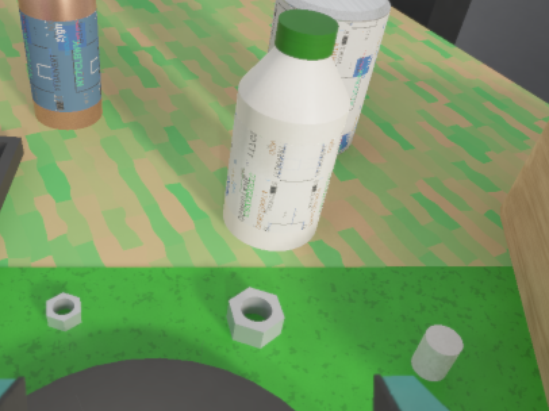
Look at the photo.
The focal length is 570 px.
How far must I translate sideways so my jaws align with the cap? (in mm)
right 102 millimetres

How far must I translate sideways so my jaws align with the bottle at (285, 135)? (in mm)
right 31 millimetres

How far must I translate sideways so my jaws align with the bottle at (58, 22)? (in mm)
left 107 millimetres

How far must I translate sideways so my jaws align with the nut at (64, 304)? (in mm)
left 82 millimetres

